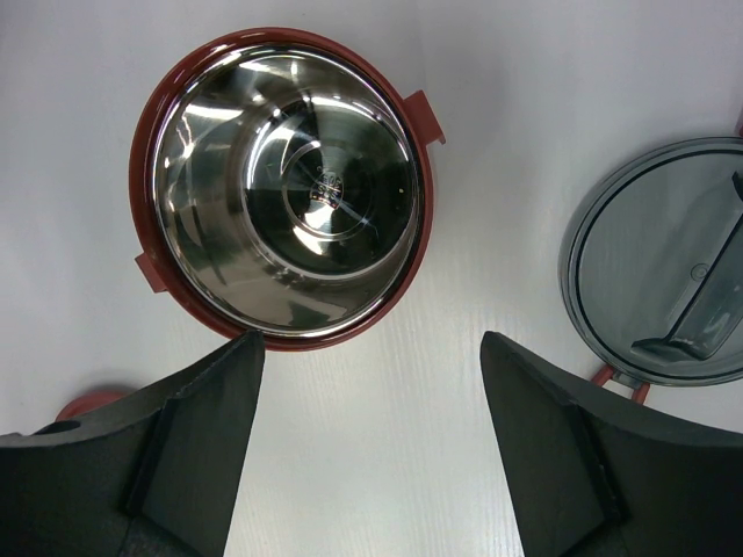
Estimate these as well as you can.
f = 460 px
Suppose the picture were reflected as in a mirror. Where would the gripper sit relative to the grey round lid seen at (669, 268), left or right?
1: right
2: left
1

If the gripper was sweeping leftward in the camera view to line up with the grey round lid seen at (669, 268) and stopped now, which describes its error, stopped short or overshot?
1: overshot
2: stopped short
1

